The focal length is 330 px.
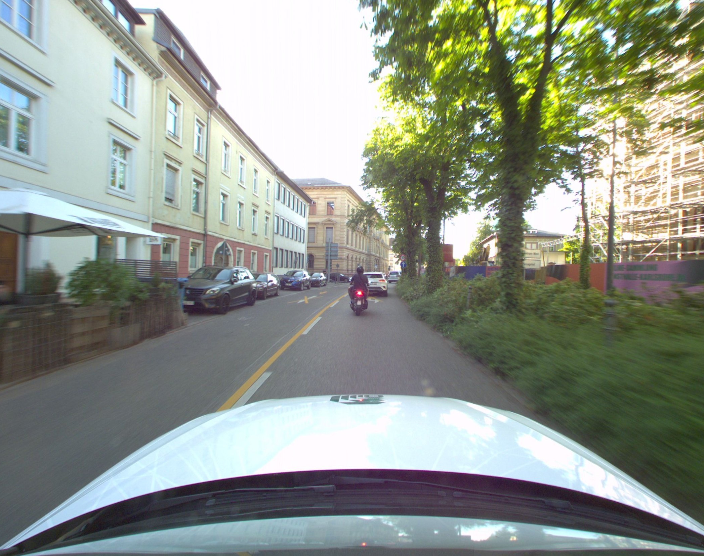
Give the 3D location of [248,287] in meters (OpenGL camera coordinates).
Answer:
(-4.43, -0.39, -13.81)

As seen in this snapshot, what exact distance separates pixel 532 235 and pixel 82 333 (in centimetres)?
7886

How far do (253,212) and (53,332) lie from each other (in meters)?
23.7

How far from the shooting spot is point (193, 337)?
767 cm

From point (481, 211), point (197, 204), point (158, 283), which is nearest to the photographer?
point (481, 211)

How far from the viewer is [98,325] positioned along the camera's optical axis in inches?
239

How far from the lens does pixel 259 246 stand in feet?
93.4

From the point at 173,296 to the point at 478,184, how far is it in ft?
26.7

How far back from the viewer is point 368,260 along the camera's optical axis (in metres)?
78.7

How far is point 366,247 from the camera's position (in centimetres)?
7753

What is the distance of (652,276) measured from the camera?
35.9 feet

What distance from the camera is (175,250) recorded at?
16.8 metres

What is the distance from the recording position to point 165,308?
26.4 feet

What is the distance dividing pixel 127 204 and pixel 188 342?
365 inches

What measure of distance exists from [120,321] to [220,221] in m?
15.6

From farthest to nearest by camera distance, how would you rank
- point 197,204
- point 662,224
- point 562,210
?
point 662,224, point 197,204, point 562,210

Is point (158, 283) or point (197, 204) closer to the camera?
point (158, 283)

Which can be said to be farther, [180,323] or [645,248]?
[645,248]

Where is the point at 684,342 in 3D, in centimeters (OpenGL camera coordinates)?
(269, -52, -266)

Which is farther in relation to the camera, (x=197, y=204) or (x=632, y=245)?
(x=632, y=245)

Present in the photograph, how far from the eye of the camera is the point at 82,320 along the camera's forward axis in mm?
5754

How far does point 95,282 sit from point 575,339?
7.83m

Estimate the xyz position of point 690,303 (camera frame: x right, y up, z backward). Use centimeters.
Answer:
(556, -40, -538)
